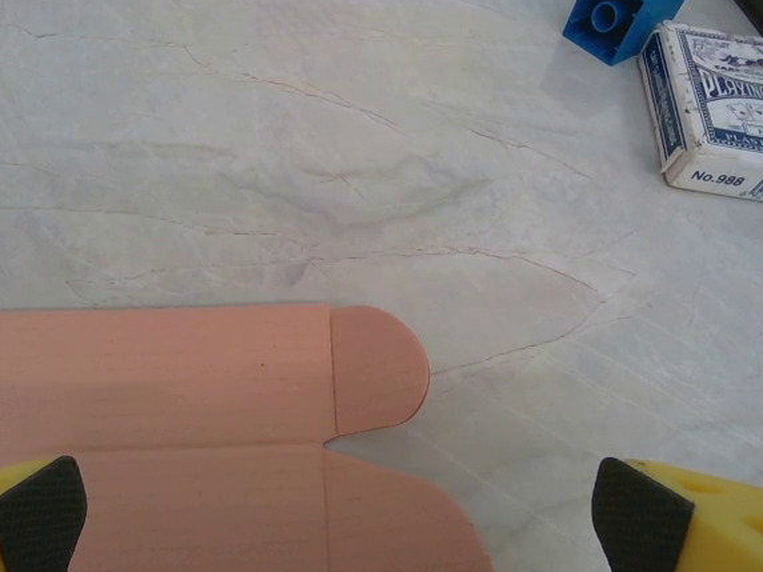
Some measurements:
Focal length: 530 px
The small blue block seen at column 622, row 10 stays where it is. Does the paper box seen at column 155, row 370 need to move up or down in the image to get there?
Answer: up
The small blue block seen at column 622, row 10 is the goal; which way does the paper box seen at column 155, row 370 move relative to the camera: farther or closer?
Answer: farther
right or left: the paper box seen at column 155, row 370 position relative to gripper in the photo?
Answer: left
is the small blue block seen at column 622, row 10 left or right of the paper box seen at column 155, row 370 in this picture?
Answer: right
